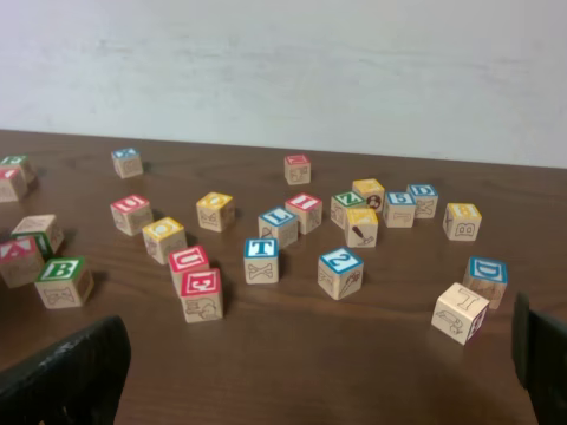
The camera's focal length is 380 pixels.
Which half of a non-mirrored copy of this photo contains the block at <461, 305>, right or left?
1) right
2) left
1
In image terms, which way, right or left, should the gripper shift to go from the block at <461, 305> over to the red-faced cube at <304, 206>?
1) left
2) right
1
